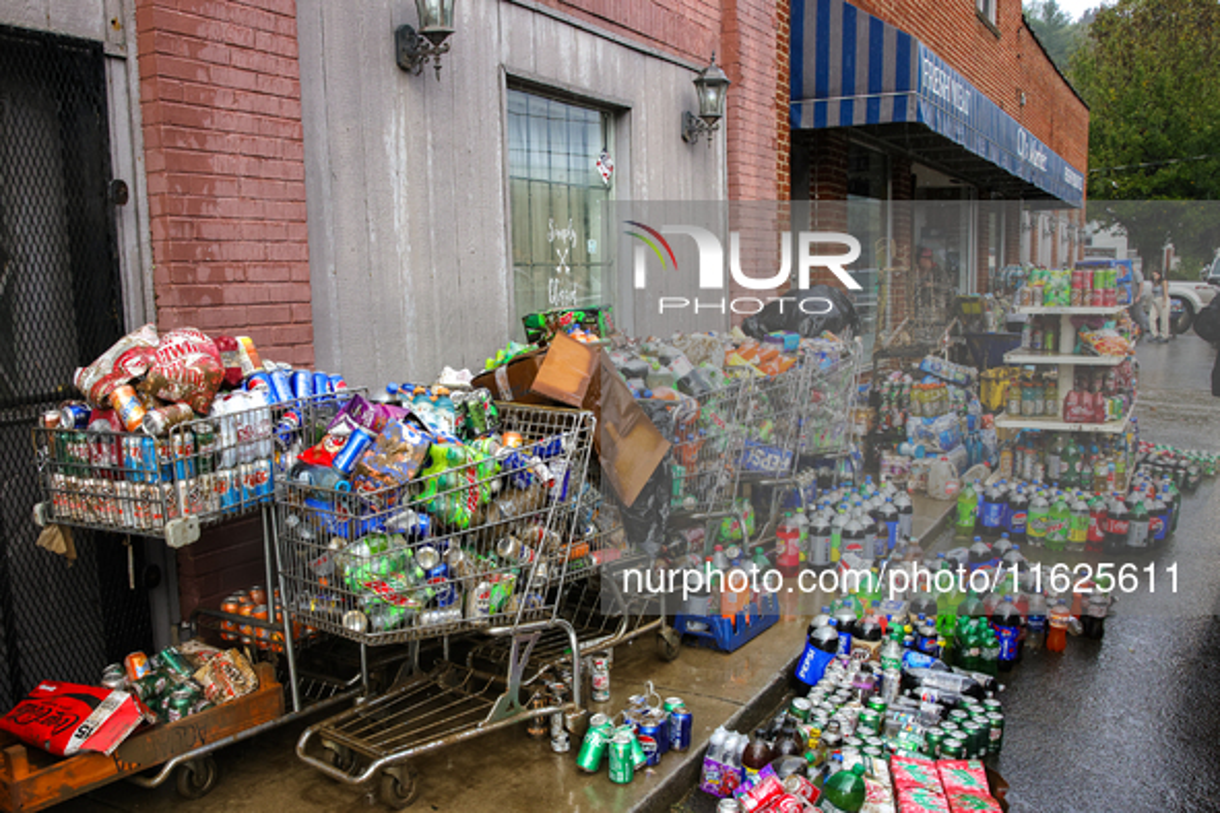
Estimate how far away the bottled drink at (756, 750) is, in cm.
369.5
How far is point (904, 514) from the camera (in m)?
6.473
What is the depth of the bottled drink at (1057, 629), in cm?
531.6
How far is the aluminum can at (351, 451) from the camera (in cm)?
331.2
